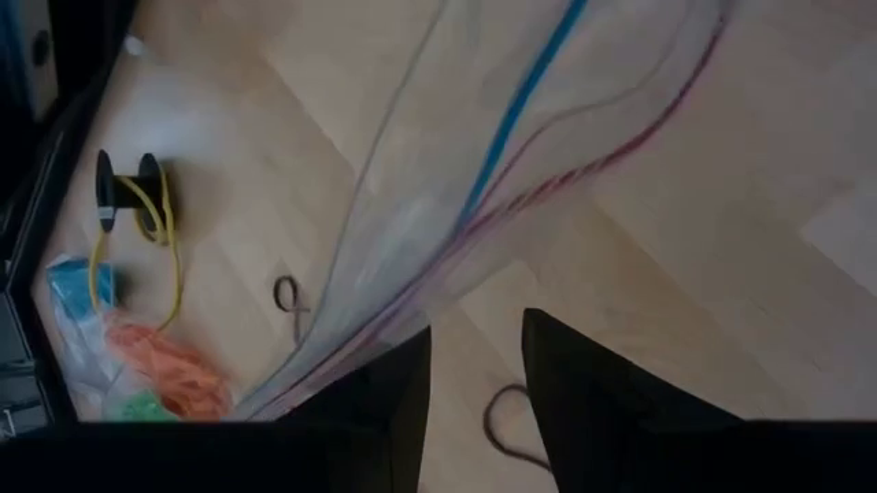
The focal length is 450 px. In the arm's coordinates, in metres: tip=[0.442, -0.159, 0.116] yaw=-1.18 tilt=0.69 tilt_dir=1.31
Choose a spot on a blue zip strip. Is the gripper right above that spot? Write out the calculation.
Blue zip strip: at (507, 123)
Where the gripper would land: (596, 301)
Offset right in the image ~ -0.039 m
Offset up in the image ~ 0.086 m
Image right, in the arm's axes = (cos(yaw), sin(yaw)) = (cos(-1.18), sin(-1.18)) = (0.381, -0.925)
Image up, in the arm's axes = (-sin(yaw), cos(yaw)) = (0.925, 0.381)
Move = offset right * image right + offset up * image up = -0.039 * (0.381, -0.925) + 0.086 * (0.925, 0.381) = (0.065, 0.069) m
Goal = tip + move = (0.442, -0.159) + (0.065, 0.069) = (0.507, -0.090) m
Length of the move = sqrt(0.065**2 + 0.069**2) = 0.095 m
Lined up (within 0.02 m)? 0.095 >= 0.02, so no
